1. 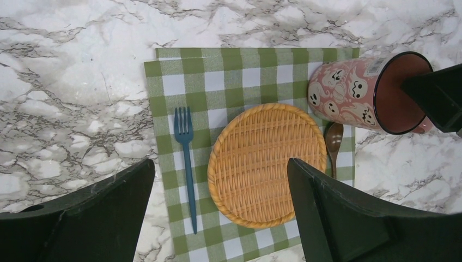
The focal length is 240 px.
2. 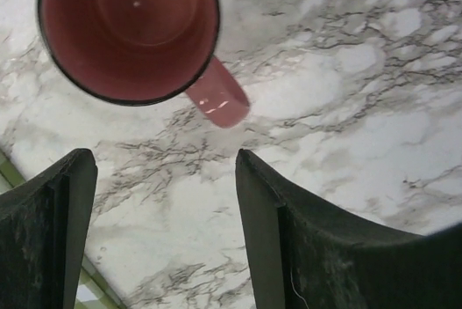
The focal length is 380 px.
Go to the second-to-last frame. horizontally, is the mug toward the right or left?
Right
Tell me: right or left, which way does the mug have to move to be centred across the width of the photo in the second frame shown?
Right
